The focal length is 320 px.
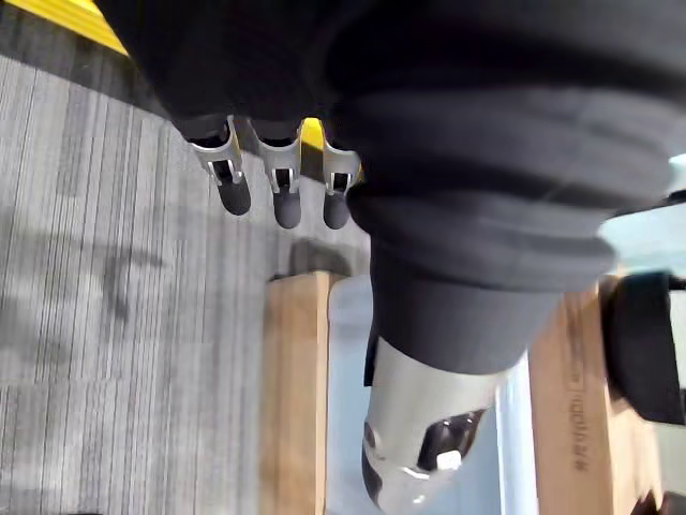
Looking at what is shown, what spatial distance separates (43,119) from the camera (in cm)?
45.5

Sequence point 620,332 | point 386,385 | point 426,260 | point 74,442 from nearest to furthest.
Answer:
point 426,260, point 386,385, point 620,332, point 74,442

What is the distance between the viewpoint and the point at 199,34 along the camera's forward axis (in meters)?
0.064

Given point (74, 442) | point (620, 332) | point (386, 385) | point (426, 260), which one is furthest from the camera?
point (74, 442)

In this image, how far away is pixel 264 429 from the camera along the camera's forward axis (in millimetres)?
587

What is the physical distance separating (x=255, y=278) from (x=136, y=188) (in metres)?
0.238

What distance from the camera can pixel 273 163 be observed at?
0.514ft

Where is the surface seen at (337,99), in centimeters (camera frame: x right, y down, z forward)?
(-0.3, -3.2, 6.2)

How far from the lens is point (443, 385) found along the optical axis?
7.9 centimetres

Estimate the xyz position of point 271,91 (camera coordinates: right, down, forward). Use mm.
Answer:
(-19, -43, 79)

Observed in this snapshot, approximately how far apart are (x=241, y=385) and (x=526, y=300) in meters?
0.592

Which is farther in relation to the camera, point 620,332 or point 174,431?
point 174,431

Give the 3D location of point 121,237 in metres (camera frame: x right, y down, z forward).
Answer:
(-0.352, -0.045, 0.499)

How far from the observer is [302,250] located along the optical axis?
69.1cm

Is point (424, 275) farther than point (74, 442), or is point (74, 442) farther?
point (74, 442)

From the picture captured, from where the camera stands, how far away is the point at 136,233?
51.2 centimetres

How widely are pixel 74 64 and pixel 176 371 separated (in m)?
0.490

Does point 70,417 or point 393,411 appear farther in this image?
point 70,417

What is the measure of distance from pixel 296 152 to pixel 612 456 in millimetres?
334

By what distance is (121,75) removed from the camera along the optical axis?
0.523 m

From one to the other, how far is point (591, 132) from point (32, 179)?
2.043 feet

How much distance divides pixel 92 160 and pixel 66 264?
6.28 inches

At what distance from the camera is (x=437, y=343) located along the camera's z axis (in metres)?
0.073
